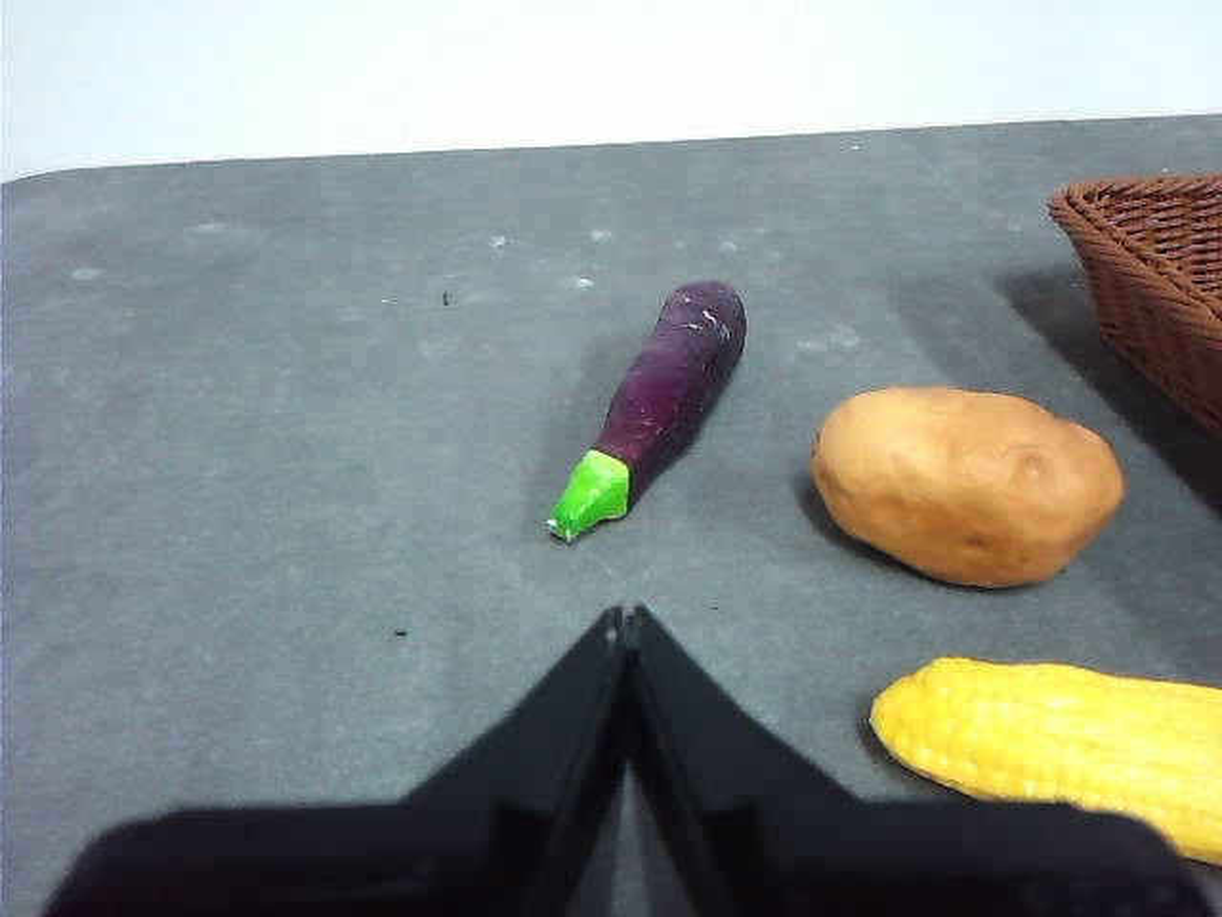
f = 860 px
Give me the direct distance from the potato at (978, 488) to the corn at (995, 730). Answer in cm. about 7.9 centimeters
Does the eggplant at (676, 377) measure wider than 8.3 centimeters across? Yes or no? no
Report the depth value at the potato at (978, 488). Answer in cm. about 25.9 centimeters
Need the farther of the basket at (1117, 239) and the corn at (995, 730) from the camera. the basket
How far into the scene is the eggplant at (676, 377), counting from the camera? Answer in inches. about 13.4 inches
